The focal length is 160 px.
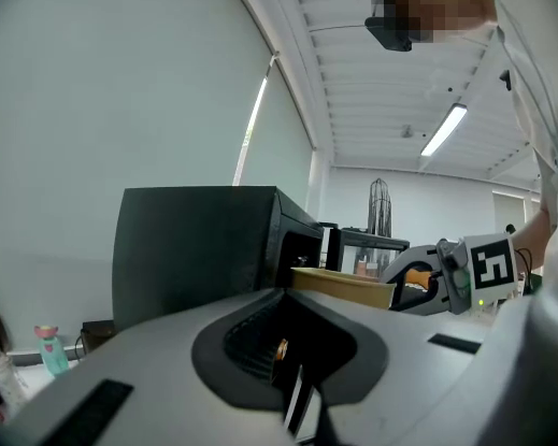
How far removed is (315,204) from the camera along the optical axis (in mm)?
2609

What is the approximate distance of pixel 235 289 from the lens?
0.423 feet

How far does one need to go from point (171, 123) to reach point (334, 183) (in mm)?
3460

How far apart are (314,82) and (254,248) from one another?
2.18 m

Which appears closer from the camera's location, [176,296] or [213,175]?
[176,296]

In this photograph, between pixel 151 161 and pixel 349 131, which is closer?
pixel 151 161

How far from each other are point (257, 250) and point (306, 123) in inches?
94.50

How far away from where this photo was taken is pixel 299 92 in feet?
4.99

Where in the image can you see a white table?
[33, 376]

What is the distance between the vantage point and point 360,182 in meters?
3.29

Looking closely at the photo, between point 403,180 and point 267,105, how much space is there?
3.37m

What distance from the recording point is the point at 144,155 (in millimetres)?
467

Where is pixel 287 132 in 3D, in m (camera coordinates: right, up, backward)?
(0.093, 0.983, -1.609)

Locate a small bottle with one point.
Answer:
(47, 349)

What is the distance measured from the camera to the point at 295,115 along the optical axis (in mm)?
1730

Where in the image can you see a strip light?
(444, 130)

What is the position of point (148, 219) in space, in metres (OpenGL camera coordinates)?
(-0.181, 0.002, -0.191)

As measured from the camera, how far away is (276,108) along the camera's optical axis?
1308 millimetres

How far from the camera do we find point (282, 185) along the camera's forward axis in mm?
1664

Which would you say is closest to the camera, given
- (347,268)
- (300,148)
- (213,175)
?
(347,268)
